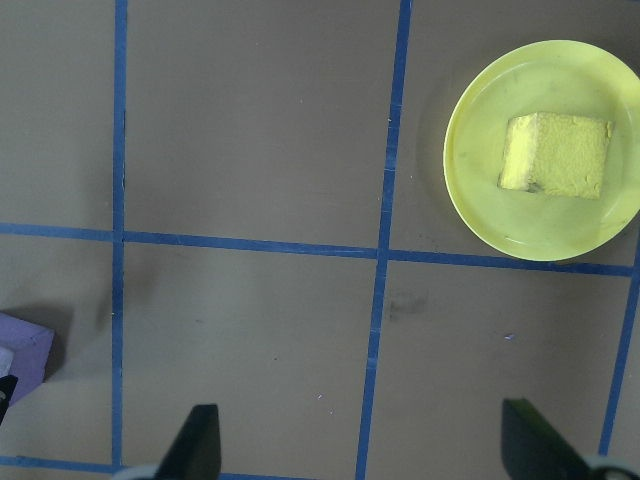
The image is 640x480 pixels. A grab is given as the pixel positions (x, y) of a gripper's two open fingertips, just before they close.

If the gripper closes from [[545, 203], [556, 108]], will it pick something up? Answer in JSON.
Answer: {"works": true}

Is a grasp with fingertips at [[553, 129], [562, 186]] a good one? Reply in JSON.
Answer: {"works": false, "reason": "too_narrow"}

